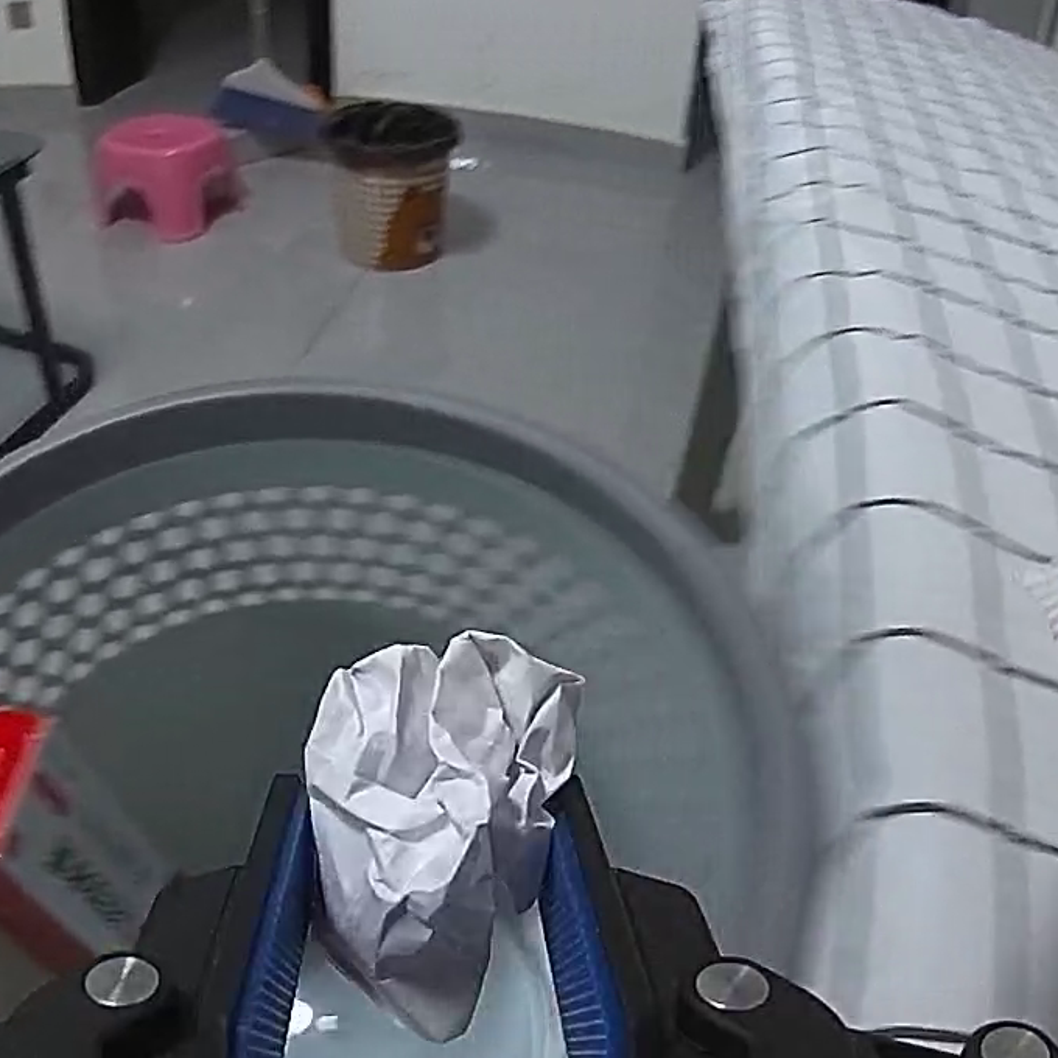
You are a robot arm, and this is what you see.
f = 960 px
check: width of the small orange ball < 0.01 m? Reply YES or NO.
no small orange ball in view
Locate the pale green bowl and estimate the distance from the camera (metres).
not in view
